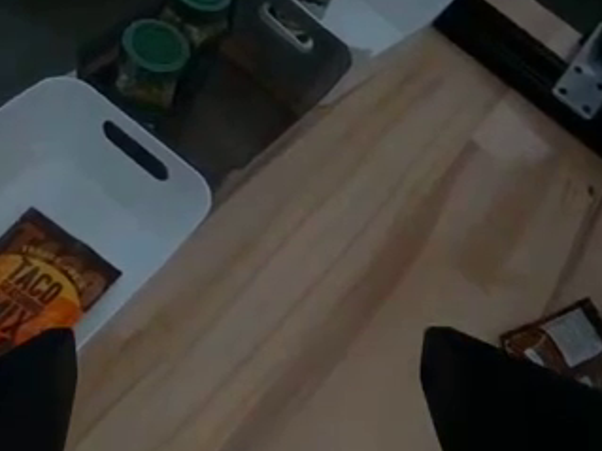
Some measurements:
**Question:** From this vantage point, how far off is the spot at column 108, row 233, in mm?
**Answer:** Around 422 mm.

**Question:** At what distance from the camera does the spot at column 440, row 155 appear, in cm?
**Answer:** Maybe 61.7 cm.

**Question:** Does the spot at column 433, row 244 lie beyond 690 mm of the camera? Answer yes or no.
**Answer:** no

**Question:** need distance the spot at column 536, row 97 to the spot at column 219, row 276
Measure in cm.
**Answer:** It's about 44.6 cm.

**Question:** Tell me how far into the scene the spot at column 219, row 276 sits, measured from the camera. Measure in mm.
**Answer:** It's roughly 451 mm from the lens.

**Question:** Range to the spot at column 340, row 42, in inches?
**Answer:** Maybe 20.0 in.

